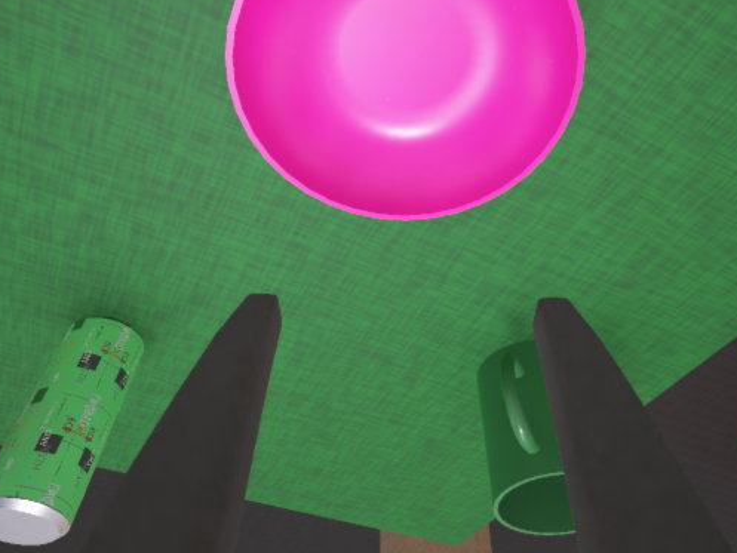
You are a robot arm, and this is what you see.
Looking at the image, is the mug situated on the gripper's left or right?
right
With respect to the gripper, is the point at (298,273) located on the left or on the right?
left
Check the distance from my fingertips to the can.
0.309 m
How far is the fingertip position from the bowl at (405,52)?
0.183 m
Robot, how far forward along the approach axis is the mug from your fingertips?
0.097 m
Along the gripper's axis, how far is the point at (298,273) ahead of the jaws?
0.184 m
